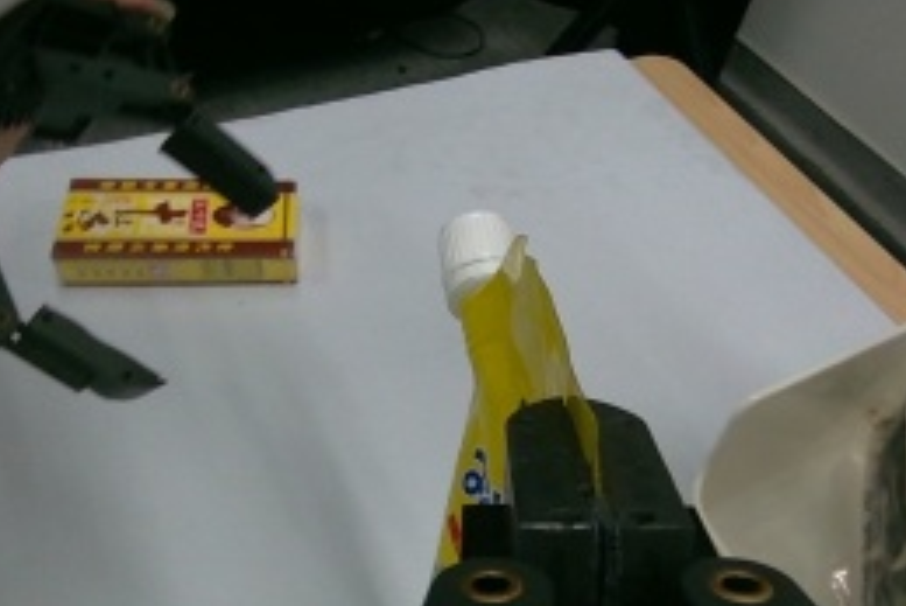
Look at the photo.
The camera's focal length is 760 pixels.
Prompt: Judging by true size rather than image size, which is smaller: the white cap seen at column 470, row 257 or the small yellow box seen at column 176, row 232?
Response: the white cap

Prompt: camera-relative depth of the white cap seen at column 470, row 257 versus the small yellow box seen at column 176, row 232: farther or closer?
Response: closer

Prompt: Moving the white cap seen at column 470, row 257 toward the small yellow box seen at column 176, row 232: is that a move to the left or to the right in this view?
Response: left

